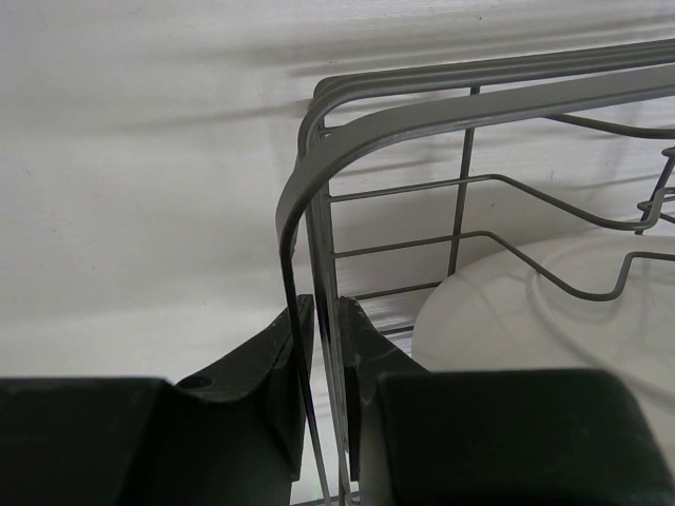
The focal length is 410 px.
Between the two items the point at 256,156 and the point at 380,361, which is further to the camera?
the point at 256,156

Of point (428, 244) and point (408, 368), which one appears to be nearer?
point (408, 368)

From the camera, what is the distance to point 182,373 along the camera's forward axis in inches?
10.09

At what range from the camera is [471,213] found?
22.3cm

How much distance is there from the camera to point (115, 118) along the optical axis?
15.9 centimetres

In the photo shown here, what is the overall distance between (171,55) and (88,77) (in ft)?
0.103

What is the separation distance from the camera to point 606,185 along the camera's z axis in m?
0.230

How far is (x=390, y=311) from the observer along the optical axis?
25.6cm

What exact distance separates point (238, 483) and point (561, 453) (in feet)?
0.151

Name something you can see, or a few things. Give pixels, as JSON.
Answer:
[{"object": "pale plate", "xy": [527, 317]}]

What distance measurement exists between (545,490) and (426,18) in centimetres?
17.1

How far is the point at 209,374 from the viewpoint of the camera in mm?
79

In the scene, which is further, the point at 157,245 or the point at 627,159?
the point at 627,159

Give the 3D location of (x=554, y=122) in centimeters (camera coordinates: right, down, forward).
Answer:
(10.3, -6.6, 19.8)

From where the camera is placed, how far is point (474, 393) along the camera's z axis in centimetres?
3.2

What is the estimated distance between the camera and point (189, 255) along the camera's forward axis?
20.4cm

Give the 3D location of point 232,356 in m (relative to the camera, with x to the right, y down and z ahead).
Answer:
(-0.024, 0.021, 0.090)

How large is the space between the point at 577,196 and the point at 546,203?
0.062ft
